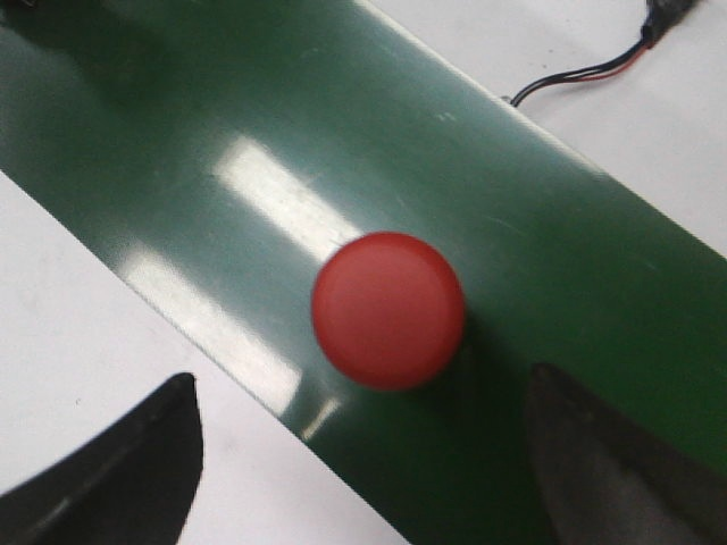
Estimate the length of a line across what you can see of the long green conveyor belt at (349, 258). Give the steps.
Actual size ~ 14.4 cm
Edge pixels: (252, 393), (474, 86)
Size in the image = sqrt((474 - 252)**2 + (393 - 86)**2) = 379 px
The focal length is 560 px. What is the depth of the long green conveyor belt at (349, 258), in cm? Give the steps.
Depth = focal length * actual size / size in the image = 560 * 14.4 / 379 = 21.3 cm
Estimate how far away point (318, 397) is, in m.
0.209
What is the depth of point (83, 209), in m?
0.229
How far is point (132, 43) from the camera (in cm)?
23.5
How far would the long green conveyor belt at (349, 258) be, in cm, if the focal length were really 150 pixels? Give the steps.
Depth = focal length * actual size / size in the image = 150 * 14.4 / 379 = 5.7 cm
